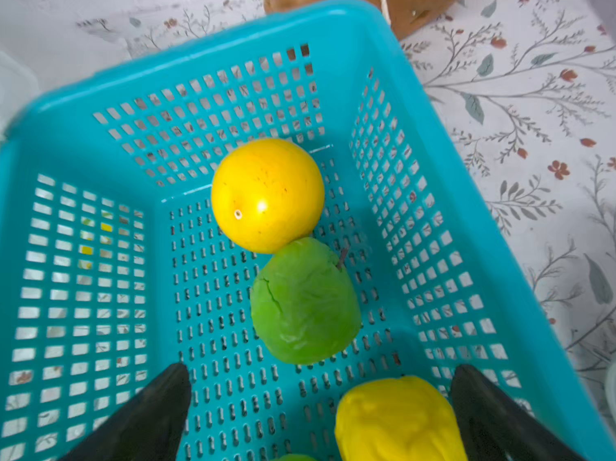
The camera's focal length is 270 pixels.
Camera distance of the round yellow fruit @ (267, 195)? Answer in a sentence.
Looking through the camera, the round yellow fruit @ (267, 195) is about 0.199 m away.
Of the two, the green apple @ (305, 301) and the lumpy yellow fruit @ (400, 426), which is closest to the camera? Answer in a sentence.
From the camera's viewpoint, the closer of the green apple @ (305, 301) and the lumpy yellow fruit @ (400, 426) is the lumpy yellow fruit.
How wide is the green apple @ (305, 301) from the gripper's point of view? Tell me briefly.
Edge to edge, the green apple @ (305, 301) spans 0.071 m.
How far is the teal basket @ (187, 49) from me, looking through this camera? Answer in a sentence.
The distance between the lens and the teal basket @ (187, 49) is 0.191 m.
